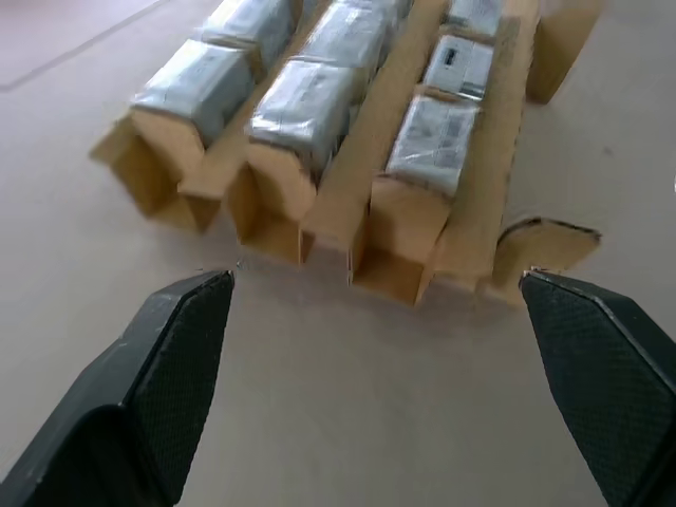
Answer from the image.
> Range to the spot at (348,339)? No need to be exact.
5 inches
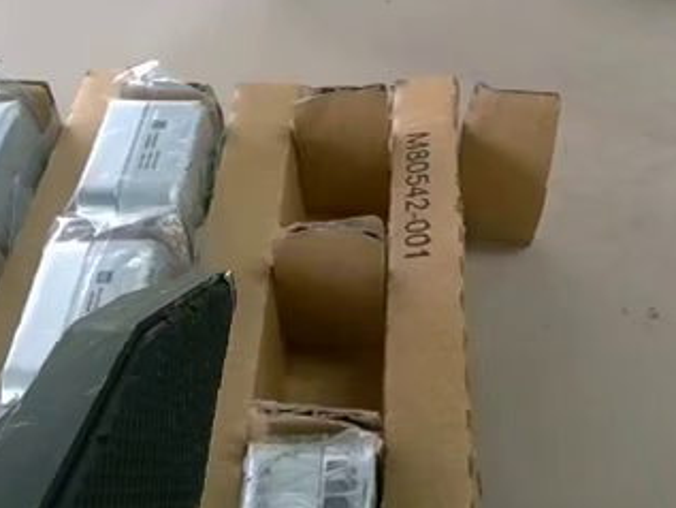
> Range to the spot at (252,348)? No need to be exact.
7 inches
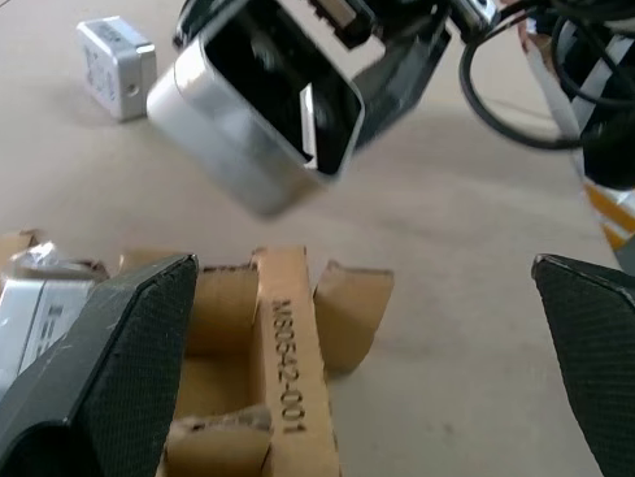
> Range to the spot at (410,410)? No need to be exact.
7 inches
